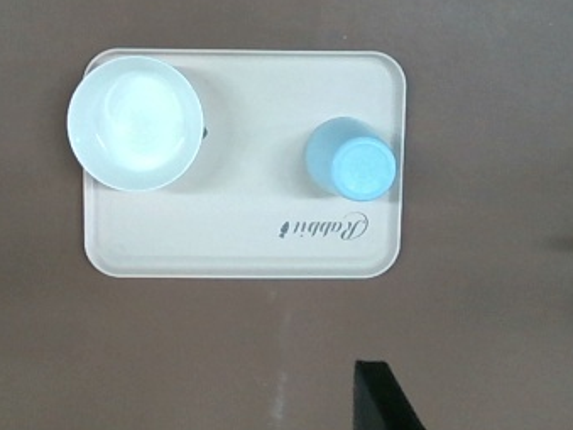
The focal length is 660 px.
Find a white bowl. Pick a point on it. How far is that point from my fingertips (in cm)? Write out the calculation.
Where the fingertips would meet: pixel (163, 375), depth ≈ 16.4 cm
White bowl: pixel (137, 124), depth ≈ 61.3 cm
Ahead = object depth - fingertip depth = 61.3 - 16.4 = 44.9 cm
Right of the fingertips ≈ -5.2 cm
Down from the fingertips ≈ -6.5 cm
Total distance = √(ahead² + right² + down²) = √(44.9² + (-5.2)² + (-6.5)²) = 45.7 cm
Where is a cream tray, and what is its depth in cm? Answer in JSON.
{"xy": [232, 239], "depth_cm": 64.3}
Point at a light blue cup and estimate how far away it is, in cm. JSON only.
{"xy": [352, 161], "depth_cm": 54.9}
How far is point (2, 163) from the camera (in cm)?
63.3
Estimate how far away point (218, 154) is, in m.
0.635
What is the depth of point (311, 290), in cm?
65.0
